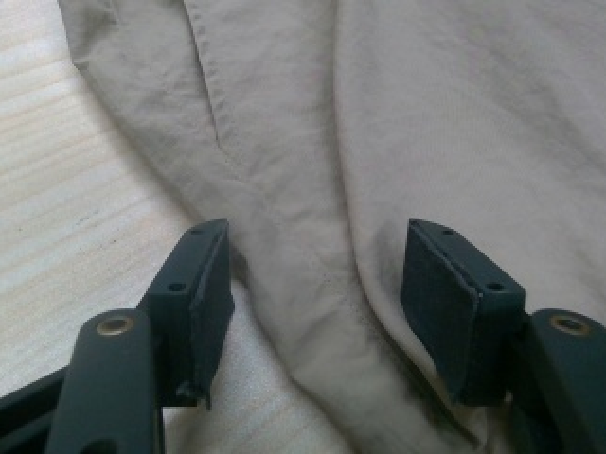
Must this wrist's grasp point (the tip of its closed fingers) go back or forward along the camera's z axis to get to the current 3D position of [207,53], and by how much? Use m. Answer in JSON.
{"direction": "forward", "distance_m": 0.027}

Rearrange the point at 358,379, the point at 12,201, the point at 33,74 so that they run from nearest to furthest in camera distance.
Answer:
the point at 358,379
the point at 12,201
the point at 33,74

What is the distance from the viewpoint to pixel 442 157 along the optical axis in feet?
0.448

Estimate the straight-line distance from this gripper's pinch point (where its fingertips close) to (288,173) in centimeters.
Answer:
2.3

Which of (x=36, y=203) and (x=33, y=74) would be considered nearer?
(x=36, y=203)

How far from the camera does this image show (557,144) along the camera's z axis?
15.4cm

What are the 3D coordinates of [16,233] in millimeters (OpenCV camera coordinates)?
(-80, 2, 108)

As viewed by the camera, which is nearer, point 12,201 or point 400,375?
point 400,375

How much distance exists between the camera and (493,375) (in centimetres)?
7.4

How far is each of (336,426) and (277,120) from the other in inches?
3.49

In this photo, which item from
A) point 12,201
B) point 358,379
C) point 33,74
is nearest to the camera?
point 358,379

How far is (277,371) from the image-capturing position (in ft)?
0.291

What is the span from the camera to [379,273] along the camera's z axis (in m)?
0.100

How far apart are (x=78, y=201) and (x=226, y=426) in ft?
0.247

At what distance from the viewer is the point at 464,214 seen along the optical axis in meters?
0.123

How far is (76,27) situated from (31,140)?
0.157 ft

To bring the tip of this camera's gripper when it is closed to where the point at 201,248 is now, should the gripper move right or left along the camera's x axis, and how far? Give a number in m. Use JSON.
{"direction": "left", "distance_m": 0.024}

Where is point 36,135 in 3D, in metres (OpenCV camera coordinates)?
(-0.084, -0.029, 0.124)

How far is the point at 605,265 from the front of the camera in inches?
4.66

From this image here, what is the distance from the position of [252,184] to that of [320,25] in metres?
0.092

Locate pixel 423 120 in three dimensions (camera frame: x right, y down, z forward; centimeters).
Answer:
(4.2, -3.8, 14.7)

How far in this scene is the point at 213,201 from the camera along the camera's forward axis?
10.3 centimetres

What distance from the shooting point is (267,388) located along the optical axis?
0.090 meters

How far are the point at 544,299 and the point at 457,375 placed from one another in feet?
0.158

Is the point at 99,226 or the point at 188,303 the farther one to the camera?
the point at 99,226

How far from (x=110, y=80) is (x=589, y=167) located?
0.538ft

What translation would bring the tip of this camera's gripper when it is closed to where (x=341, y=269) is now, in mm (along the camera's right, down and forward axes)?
(6, 4, -12)
